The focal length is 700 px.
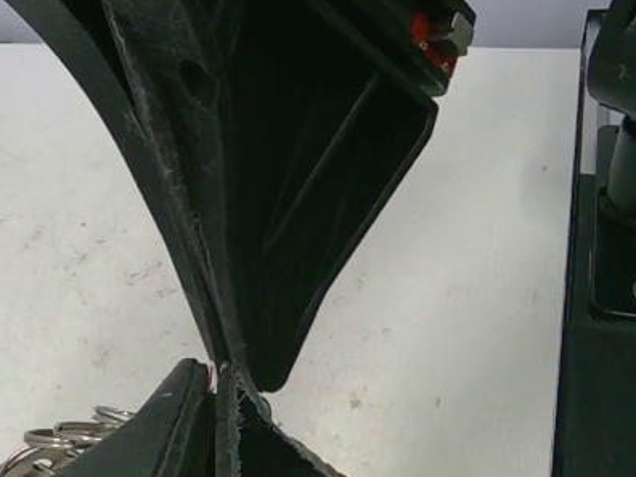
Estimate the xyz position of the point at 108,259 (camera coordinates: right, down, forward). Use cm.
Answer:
(-14.9, 1.5, 48.0)

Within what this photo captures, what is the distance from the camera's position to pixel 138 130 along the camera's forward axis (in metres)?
0.15

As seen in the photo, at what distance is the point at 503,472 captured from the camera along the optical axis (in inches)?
13.06

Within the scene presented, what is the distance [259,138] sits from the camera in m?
0.15

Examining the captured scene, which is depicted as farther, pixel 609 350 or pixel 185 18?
pixel 609 350

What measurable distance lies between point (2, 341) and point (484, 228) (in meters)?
0.32

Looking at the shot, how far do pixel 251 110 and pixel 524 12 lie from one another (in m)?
0.64

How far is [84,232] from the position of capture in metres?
0.51

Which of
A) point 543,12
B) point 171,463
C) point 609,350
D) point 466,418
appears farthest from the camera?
point 543,12

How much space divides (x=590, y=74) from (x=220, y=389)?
0.34 meters

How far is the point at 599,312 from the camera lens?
0.40 meters

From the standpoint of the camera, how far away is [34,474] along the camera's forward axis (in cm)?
34.2

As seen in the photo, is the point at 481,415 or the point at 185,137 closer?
the point at 185,137

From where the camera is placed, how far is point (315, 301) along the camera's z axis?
0.561 feet

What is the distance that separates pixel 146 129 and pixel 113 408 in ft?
0.89

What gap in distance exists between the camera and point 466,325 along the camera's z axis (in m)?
0.41

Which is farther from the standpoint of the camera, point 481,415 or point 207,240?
point 481,415

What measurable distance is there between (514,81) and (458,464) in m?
0.39

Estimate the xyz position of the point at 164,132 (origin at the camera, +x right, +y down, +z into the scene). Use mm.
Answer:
(-31, -21, 141)

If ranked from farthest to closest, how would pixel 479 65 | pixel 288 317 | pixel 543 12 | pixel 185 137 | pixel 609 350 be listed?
pixel 543 12
pixel 479 65
pixel 609 350
pixel 288 317
pixel 185 137

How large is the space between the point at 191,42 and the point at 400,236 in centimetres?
36.2

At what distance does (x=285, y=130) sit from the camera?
150 mm

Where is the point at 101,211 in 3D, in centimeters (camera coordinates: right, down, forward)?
(-16.8, -2.1, 52.9)
